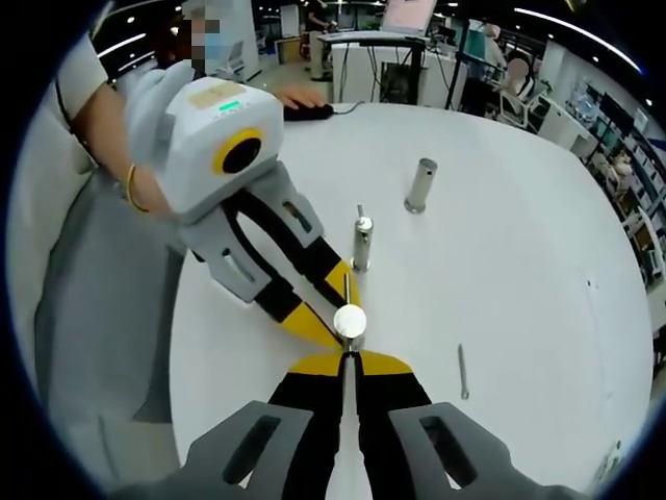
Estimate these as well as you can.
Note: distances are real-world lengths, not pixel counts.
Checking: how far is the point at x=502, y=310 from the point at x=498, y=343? 35 mm
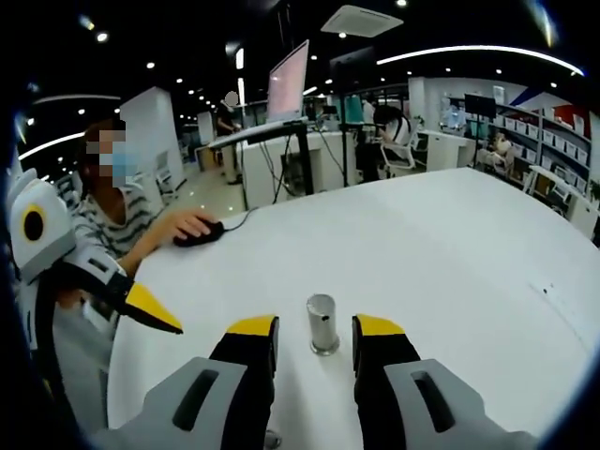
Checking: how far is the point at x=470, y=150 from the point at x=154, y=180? 5477 mm
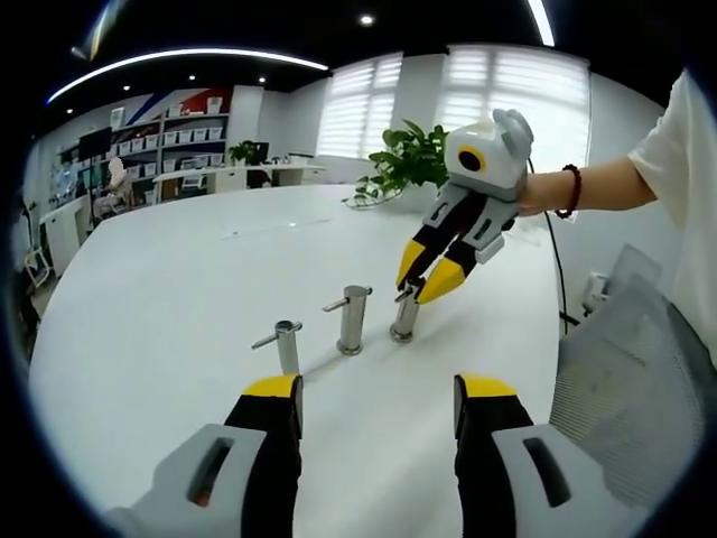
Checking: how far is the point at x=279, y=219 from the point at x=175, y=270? 323 mm
